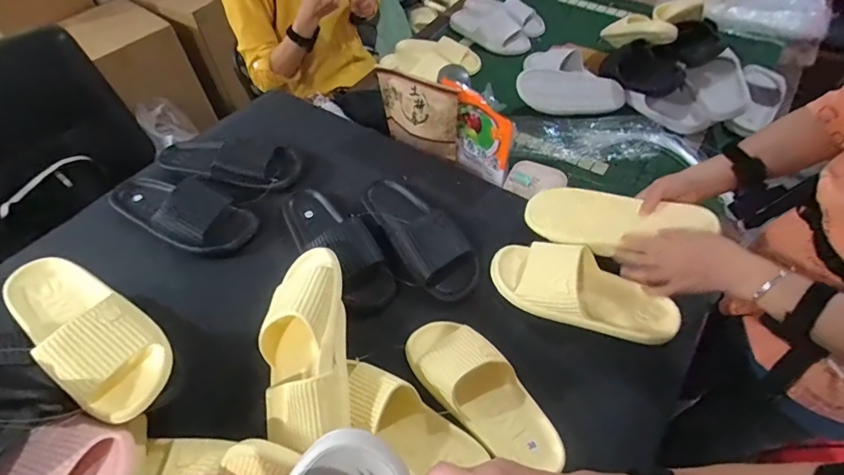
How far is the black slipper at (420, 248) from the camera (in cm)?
72.7
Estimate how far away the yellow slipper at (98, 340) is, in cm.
50.4
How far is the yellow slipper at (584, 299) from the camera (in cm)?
64.3
